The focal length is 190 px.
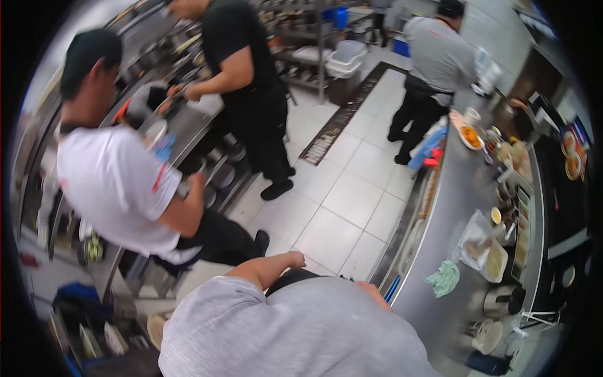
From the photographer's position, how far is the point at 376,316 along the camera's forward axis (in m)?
0.208

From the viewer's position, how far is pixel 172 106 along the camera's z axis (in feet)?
3.360

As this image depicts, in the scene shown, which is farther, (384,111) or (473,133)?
(384,111)

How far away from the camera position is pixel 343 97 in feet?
6.052

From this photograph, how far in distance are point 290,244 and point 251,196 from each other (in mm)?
543

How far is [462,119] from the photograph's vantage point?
0.805m

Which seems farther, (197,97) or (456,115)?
(456,115)

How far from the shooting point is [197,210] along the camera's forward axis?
50.0 centimetres

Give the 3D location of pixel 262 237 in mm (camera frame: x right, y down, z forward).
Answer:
(-328, 346, 1459)

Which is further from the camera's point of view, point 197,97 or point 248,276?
point 197,97

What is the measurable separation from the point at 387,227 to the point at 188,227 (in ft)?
4.517

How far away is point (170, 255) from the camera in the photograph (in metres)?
0.485

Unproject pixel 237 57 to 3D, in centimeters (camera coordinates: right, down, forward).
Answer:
(-23.0, -47.0, 51.8)

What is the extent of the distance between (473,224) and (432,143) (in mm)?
688

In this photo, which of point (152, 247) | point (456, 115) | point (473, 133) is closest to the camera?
point (152, 247)

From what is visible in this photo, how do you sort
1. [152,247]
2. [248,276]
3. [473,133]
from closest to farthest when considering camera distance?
1. [248,276]
2. [152,247]
3. [473,133]

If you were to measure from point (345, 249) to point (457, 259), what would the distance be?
1015mm

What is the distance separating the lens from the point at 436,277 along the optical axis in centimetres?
48.6

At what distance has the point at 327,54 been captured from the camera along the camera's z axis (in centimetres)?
147.5

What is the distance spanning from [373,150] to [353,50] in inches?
41.93

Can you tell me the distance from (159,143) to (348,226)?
1.446 m

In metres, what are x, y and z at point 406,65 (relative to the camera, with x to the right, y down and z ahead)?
(0.708, -0.885, 0.976)

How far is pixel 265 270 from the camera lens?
40.5cm
